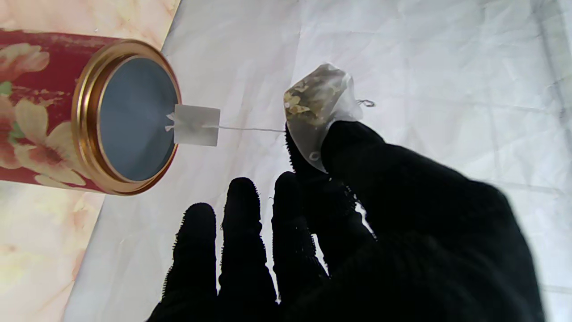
From the look of it, the surface at (83,109) is 11.8 cm from the camera.
From the lens, the surface at (555,100) is about 39.5 cm away.
Looking through the camera, the surface at (406,145) is about 36.5 cm away.
In the real scene, the surface at (92,148) and the surface at (197,40) are separated by 43.6 cm, point to point.
The surface at (154,151) appears at a camera distance of 17.7 cm.
The camera sees the surface at (197,40) at a depth of 48.6 cm.
